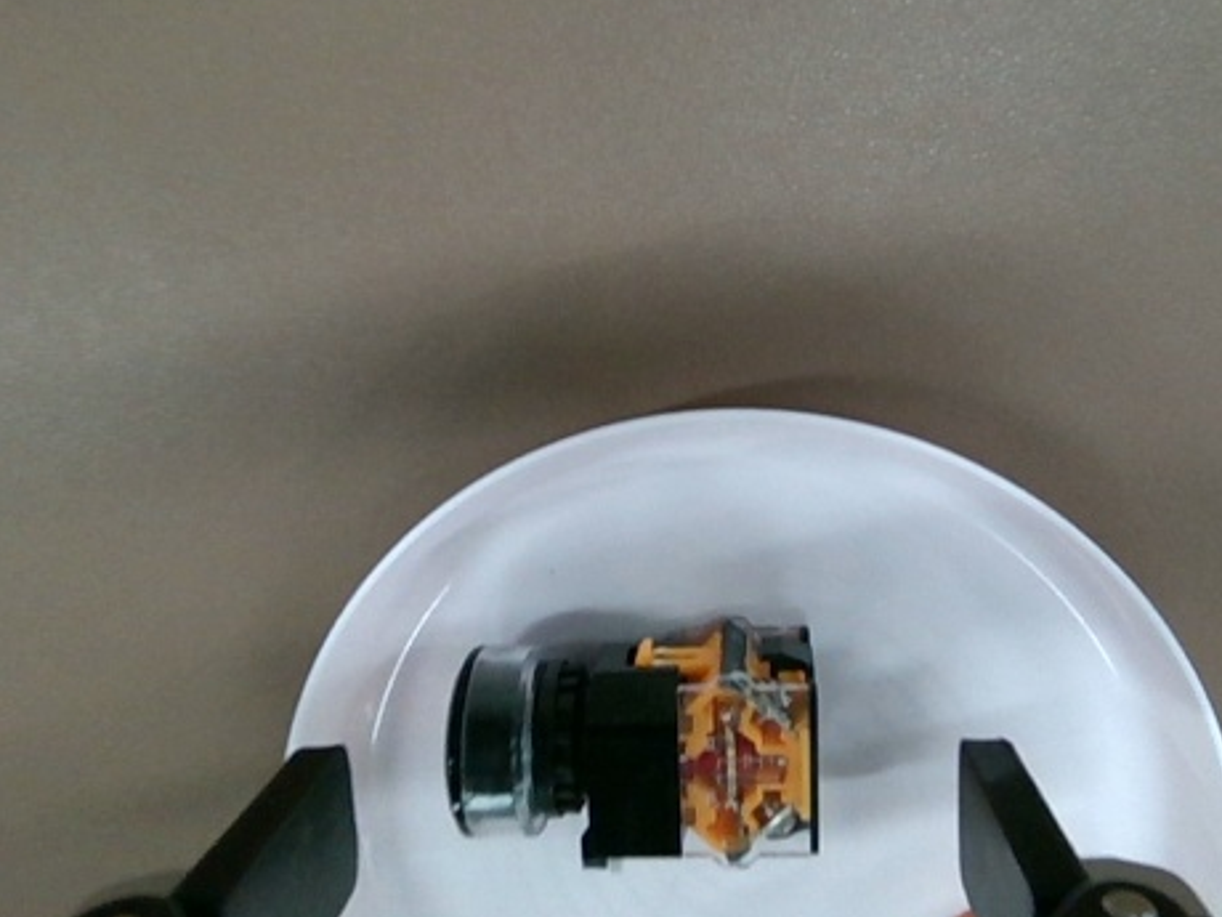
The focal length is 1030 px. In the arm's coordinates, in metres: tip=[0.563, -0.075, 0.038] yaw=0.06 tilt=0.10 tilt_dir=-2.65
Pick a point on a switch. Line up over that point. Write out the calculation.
Switch: at (638, 764)
Spot straight below the gripper: (674, 693)
Error right in the image ≈ -0.006 m
Error up in the image ≈ -0.012 m
Image right, in the arm's axes = (cos(yaw), sin(yaw)) = (cos(0.06), sin(0.06)) = (0.998, 0.060)
Image up, in the arm's axes = (-sin(yaw), cos(yaw)) = (-0.060, 0.998)
Move = error right × image right + error up × image up = -0.006 × (0.998, 0.060) + (-0.012) × (-0.060, 0.998) = (-0.005, -0.012) m
Goal = tip + move = (0.563, -0.075) + (-0.005, -0.012) = (0.558, -0.087) m
Distance to move = √((-0.005)² + (-0.012)²) = 0.013 m
Lined up to begin with (within 0.02 m)? 0.013 < 0.02, so yes
